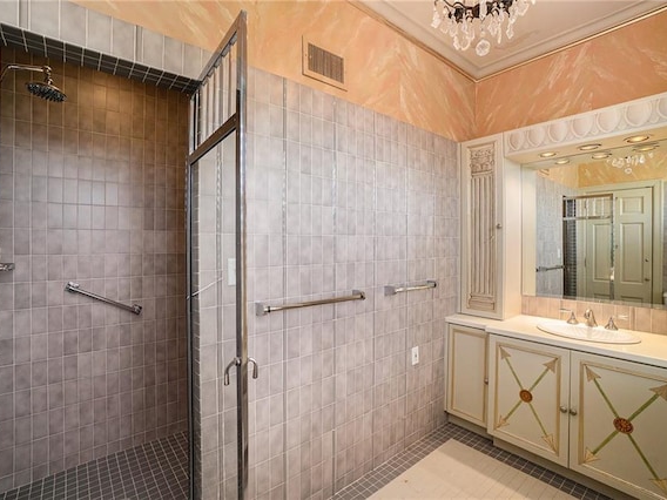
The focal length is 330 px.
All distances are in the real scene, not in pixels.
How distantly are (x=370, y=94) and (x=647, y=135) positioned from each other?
1720mm

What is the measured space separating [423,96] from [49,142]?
253cm

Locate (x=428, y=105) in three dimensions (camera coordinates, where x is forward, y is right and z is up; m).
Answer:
(2.57, 0.72, 1.11)

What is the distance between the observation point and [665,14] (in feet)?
6.85

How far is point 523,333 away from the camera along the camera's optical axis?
2229 mm

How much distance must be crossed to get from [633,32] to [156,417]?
423 centimetres

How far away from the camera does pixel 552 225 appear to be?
2.63 meters

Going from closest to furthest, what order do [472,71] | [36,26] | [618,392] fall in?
[36,26], [618,392], [472,71]

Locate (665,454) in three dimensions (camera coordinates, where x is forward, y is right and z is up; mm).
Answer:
(1715, 1684, -1041)

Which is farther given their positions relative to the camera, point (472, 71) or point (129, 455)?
point (472, 71)

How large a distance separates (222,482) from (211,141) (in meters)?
1.49

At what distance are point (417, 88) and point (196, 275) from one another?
2058mm

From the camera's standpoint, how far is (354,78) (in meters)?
2.06

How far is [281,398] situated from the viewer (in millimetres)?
1714

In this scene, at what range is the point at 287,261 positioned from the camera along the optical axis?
1.73 meters

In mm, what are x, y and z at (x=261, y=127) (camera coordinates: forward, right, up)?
(1640, -356, 603)

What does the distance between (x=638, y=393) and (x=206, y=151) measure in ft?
8.15

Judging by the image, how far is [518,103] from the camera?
275 centimetres

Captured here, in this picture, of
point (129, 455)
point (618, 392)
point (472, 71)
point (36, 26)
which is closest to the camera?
point (36, 26)

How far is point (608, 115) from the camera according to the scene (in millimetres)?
2121

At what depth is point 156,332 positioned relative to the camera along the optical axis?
2.46 metres

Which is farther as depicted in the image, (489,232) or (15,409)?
(489,232)
